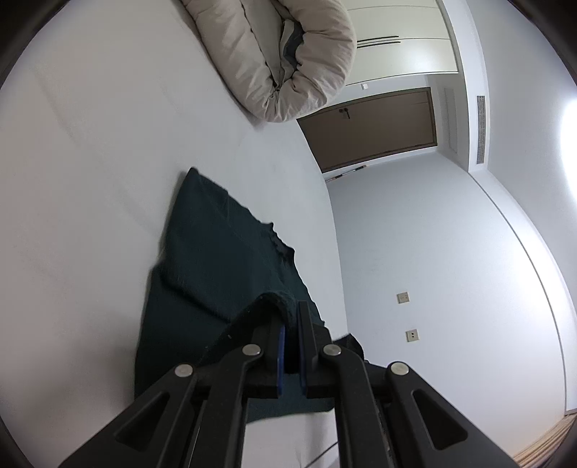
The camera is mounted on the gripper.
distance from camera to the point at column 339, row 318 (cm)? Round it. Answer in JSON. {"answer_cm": 86}
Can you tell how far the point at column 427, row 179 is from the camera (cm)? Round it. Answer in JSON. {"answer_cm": 210}
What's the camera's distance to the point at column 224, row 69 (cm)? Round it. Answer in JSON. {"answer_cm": 39}
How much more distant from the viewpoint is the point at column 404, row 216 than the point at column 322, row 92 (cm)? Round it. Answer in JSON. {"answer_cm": 154}
